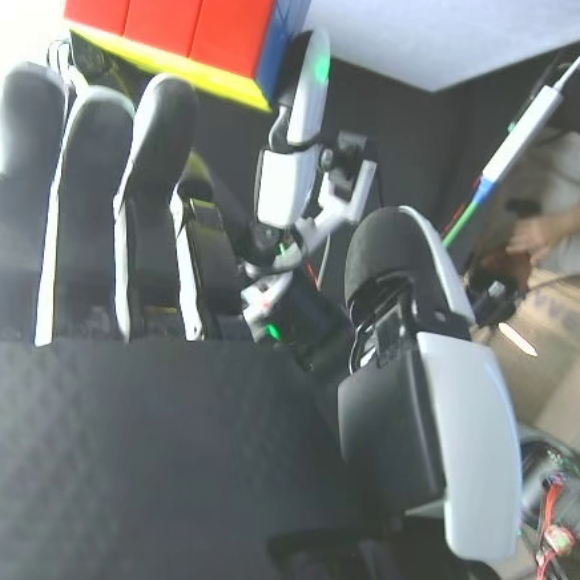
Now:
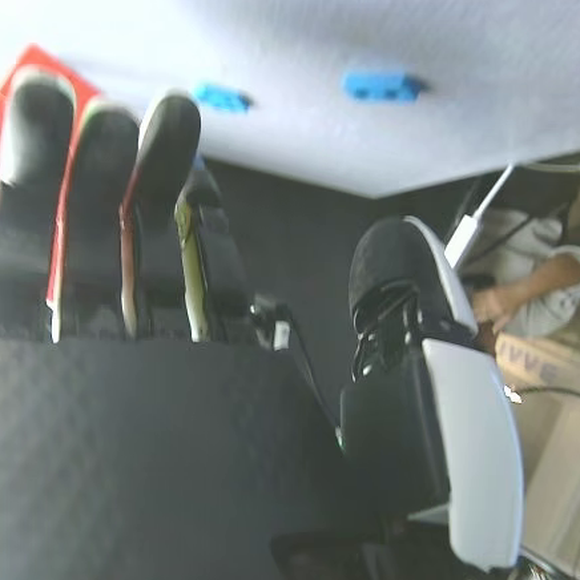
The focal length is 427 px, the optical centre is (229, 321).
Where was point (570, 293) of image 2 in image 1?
out of view
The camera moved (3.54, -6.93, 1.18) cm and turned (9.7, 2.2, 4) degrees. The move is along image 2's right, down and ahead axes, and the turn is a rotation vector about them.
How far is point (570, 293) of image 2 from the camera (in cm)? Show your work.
Match in image 1: out of view, so can't triangulate
Depth ≈ 152.5 cm
